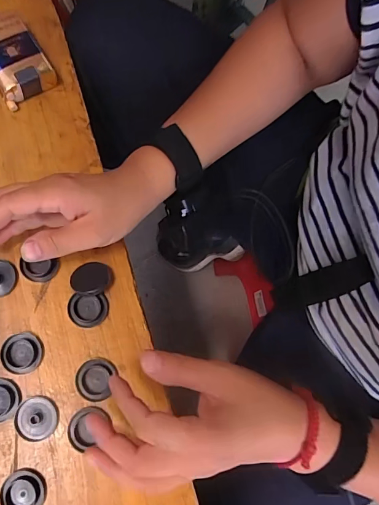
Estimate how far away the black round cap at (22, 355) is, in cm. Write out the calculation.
Edges: (0, 353), (44, 353)
Real size ≈ 3.6 cm
Size in the image = 44 − 0 = 44 px
Focal length ≈ 380 px
Distance from the camera = focal length × real size ÷ size in the image = 380 × 3.6 ÷ 44 = 31.1 cm
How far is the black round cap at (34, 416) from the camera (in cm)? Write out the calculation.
Edges: (36, 396), (36, 442)
Real size ≈ 3.6 cm
Size in the image = 442 − 396 = 46 px
Distance from the camera = focal length × real size ÷ size in the image = 380 × 3.6 ÷ 46 = 29.7 cm
